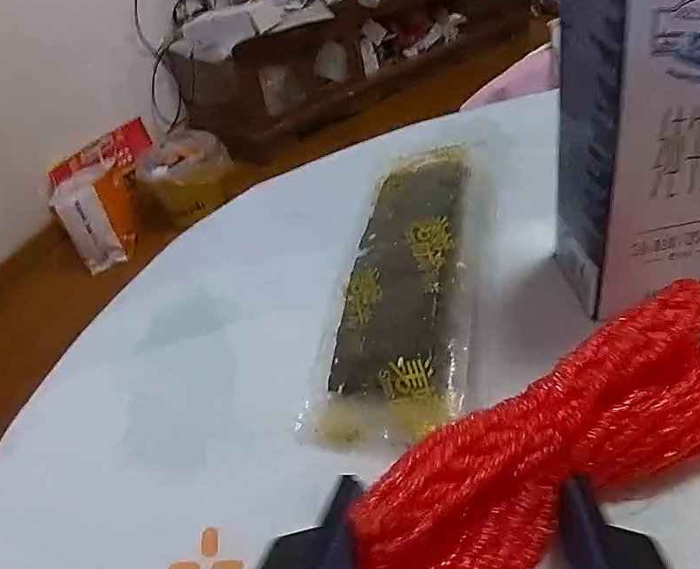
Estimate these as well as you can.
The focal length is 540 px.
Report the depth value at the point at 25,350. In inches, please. 51.3 inches
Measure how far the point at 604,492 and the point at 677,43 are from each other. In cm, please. 11.1 centimetres
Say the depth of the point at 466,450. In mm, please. 104 millimetres
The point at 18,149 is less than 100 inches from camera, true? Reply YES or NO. YES
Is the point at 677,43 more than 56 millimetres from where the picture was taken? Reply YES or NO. YES
